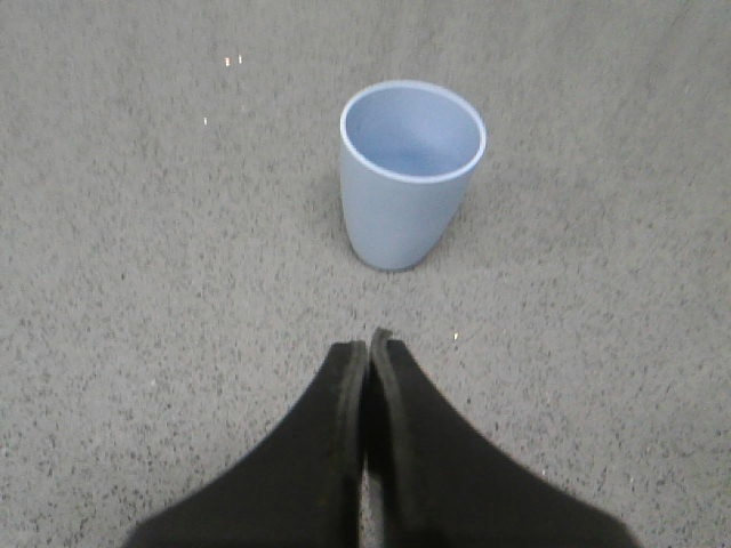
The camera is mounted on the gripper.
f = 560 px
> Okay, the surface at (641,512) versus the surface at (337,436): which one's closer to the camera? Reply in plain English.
It looks like the surface at (337,436) is nearer.
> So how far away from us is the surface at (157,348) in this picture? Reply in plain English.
That's 0.325 m.
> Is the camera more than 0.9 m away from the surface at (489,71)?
No
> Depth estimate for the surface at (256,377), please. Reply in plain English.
Looks like 0.320 m.
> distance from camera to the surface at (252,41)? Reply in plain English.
About 0.502 m.
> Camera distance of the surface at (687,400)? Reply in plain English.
It's roughly 0.336 m from the lens.
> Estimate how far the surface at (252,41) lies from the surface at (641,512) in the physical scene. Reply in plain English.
It's about 0.454 m.
